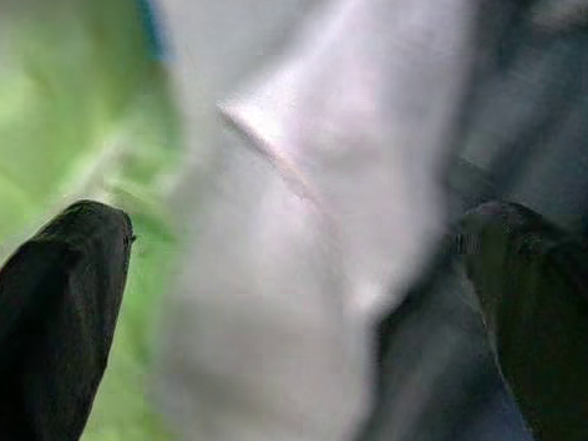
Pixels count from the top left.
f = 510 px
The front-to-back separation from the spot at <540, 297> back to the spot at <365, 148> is 0.129 m.
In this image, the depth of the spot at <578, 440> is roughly 0.074 m.
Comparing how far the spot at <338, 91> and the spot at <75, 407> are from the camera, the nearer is the spot at <75, 407>.
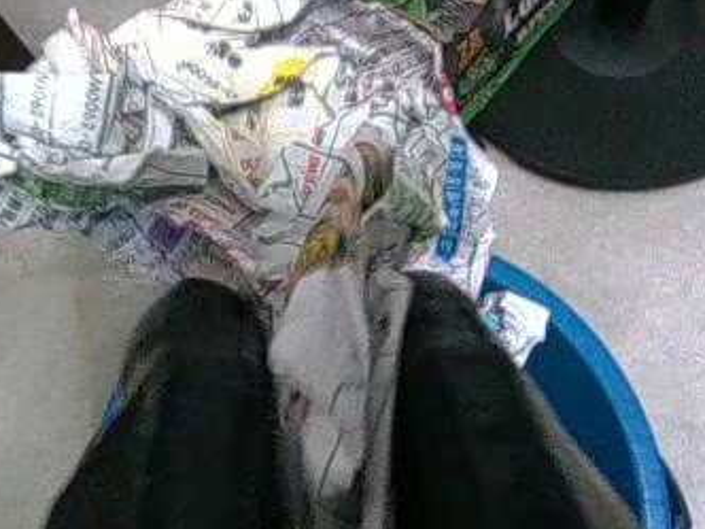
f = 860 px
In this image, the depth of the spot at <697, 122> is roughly 0.683 m.
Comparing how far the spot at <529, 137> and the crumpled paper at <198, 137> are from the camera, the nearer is the crumpled paper at <198, 137>.
